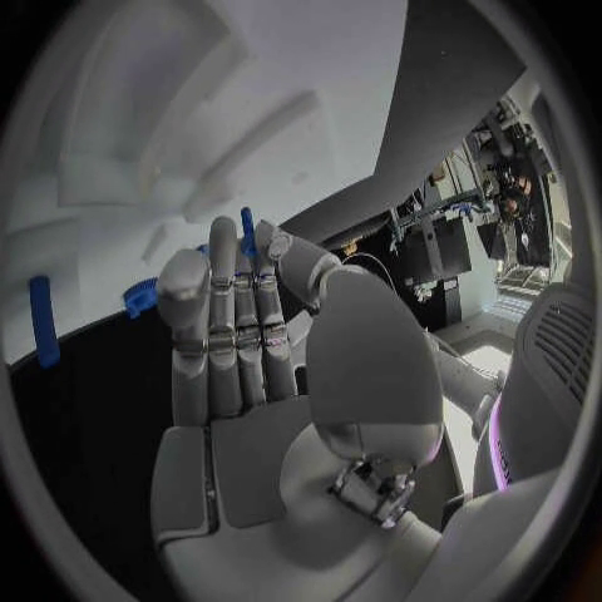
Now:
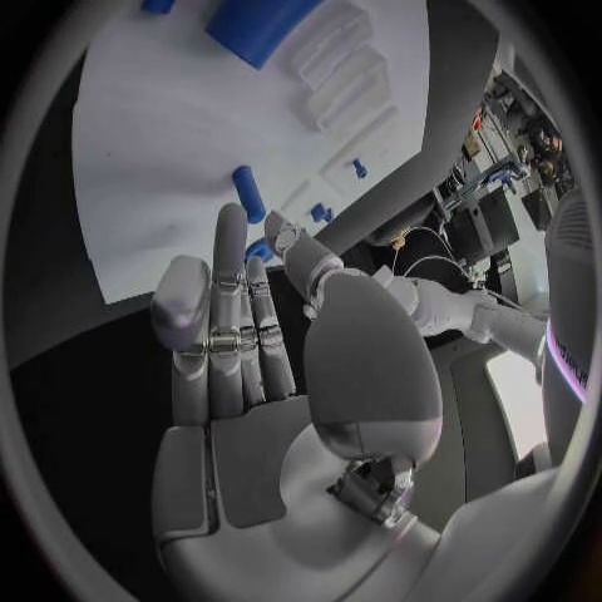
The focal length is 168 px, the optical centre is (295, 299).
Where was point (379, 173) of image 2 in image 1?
[304, 199]
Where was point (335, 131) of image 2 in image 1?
[171, 158]
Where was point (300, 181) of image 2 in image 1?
[153, 231]
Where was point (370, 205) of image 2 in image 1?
[303, 226]
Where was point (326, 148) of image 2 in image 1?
[172, 186]
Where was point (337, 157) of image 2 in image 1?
[205, 191]
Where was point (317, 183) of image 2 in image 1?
[188, 226]
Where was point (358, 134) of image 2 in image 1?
[231, 153]
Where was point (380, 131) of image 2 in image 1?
[286, 142]
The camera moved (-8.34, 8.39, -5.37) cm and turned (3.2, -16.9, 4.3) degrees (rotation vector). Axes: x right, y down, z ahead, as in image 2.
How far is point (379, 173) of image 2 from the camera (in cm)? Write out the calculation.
Same point in image 1: (304, 199)
Lens distortion: too large to triangulate
Estimated depth ≈ 23.4 cm
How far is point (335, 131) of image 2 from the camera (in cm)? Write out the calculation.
Same point in image 1: (171, 158)
Lens distortion: too large to triangulate
Estimated depth ≈ 13.0 cm
